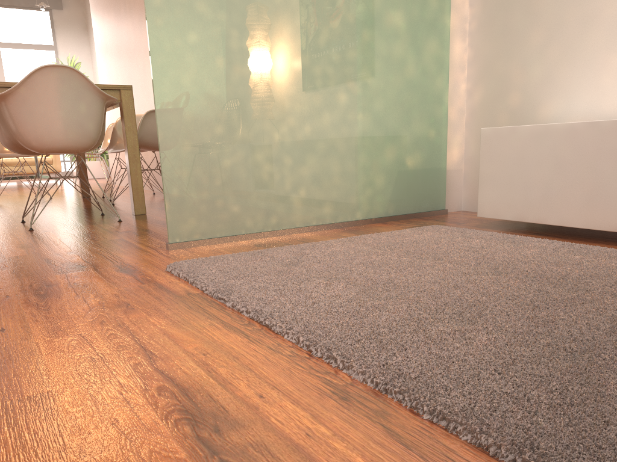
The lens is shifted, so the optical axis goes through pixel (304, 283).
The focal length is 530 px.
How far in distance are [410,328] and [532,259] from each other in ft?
2.52

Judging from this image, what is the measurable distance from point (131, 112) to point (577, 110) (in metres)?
2.54

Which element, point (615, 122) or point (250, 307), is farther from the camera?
point (615, 122)

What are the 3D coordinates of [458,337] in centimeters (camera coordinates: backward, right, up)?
(-102, 30, -11)

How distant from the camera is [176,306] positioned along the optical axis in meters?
1.37

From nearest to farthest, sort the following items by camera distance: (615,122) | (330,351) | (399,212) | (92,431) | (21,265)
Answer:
(92,431) → (330,351) → (615,122) → (21,265) → (399,212)

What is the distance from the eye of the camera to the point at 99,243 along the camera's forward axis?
7.95 ft

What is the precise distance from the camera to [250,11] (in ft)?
7.12

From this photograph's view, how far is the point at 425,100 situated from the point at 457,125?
0.32 m

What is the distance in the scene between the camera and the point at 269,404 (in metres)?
0.82

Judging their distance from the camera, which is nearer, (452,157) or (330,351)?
(330,351)

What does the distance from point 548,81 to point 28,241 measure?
260 cm

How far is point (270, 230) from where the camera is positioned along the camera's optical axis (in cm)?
241

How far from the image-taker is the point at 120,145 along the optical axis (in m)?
4.18

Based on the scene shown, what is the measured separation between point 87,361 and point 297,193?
1576mm

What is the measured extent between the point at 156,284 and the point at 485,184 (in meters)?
1.53

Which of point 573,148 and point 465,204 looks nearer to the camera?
point 573,148

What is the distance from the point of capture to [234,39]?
7.08ft

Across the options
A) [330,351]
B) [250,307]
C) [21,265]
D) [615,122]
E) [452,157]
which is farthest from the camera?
[452,157]

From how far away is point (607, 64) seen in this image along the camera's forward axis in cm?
228

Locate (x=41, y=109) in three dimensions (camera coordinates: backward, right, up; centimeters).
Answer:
(-285, -141, 93)

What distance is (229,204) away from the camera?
228cm

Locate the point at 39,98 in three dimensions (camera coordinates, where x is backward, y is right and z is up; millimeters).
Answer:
(-2829, -1410, 978)
